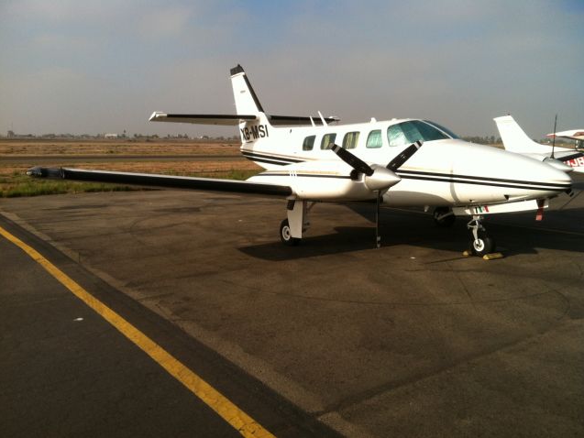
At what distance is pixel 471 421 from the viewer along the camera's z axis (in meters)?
3.34

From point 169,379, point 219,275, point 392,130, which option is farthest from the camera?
point 392,130

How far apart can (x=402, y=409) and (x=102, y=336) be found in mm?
3334

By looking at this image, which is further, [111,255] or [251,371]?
[111,255]

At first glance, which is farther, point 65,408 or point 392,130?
point 392,130

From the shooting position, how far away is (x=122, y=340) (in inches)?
189

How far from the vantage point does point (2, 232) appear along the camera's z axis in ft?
35.1

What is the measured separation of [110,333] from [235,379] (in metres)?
1.86

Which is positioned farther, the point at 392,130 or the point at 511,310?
the point at 392,130

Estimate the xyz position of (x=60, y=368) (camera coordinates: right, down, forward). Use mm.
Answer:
(-2214, 1431, 4162)

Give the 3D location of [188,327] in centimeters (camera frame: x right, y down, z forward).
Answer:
(-123, 129, 516)

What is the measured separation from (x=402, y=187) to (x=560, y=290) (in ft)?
11.2

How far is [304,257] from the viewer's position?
8672 mm

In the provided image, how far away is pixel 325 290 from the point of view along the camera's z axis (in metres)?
6.55

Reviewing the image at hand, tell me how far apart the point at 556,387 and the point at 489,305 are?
82.3 inches

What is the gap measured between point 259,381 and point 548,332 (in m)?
3.44

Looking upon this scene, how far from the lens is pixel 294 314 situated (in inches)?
220

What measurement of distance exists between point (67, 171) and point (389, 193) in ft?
19.6

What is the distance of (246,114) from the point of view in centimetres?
1451

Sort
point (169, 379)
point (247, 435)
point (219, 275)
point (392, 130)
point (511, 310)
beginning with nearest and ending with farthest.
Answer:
point (247, 435)
point (169, 379)
point (511, 310)
point (219, 275)
point (392, 130)

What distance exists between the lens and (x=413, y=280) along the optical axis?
6990mm

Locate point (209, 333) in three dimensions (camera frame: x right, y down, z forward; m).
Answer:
(-0.94, 1.31, 4.98)

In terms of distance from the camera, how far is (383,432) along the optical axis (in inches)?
126
